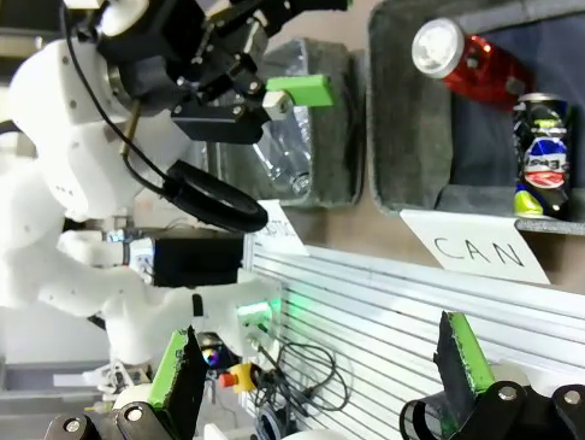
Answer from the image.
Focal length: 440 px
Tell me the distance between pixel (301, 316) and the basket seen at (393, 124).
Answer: 0.601 meters.
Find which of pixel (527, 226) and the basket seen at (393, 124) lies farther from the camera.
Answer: The basket seen at (393, 124).
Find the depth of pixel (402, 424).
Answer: 0.563 meters.
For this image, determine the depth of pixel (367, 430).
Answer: 0.760 meters.
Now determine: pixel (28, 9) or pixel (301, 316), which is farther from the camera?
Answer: Pixel (28, 9).
